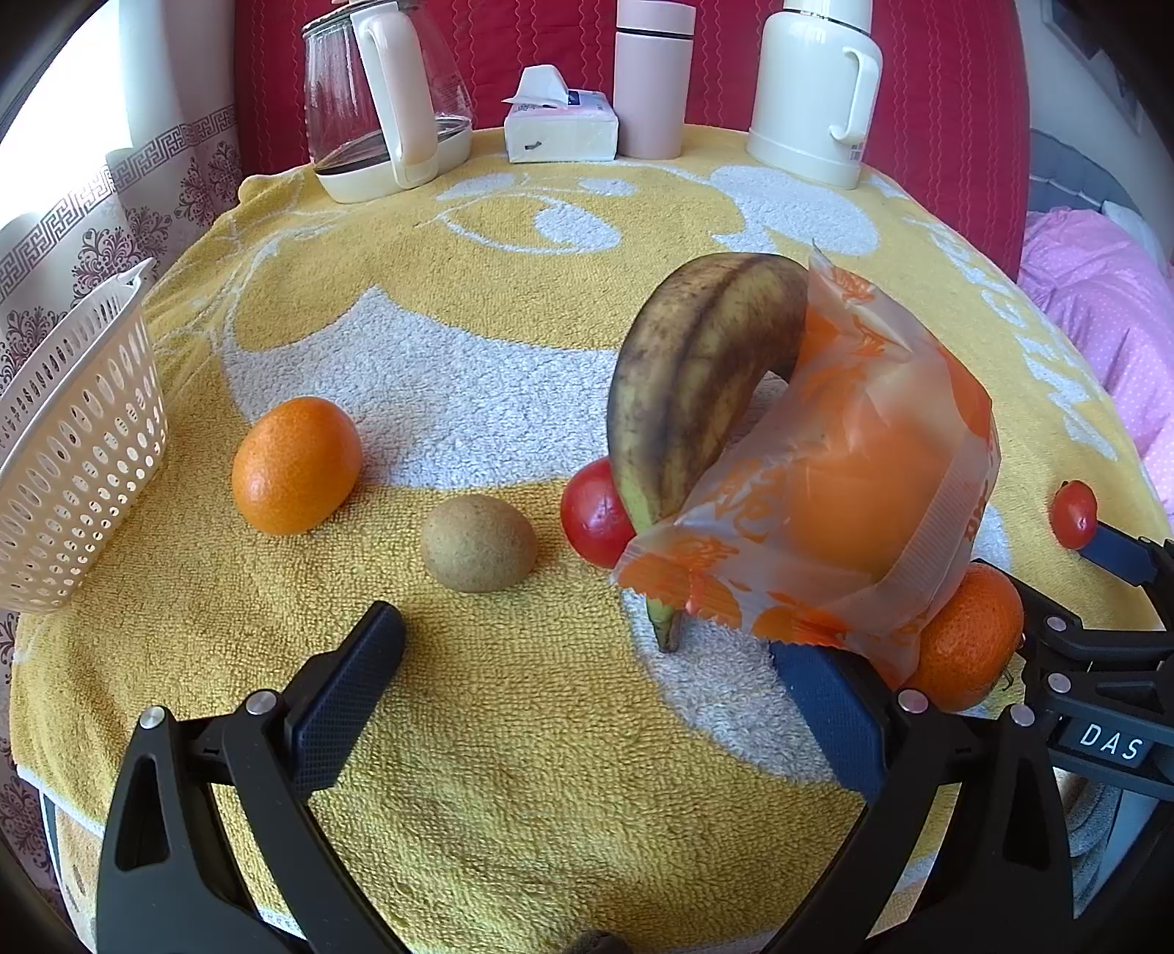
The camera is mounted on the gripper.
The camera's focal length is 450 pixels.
Question: To bring the kiwi to the brown banana, should the robot move it toward the left or the right side of the image?
Answer: right

Question: On the screen, to get to the brown banana, which vertical direction does the kiwi need to take?
Answer: up

Question: If the kiwi were pushed to the tissue pack, would it move closer to the viewer or farther from the viewer?
Answer: farther

Question: In the wrist camera image, which vertical direction is the kiwi from the tissue pack? Reply with down or up.
Answer: down

Question: Is the brown banana more than 1.5 centimetres wide from edge to edge? Return a boolean.
Answer: true

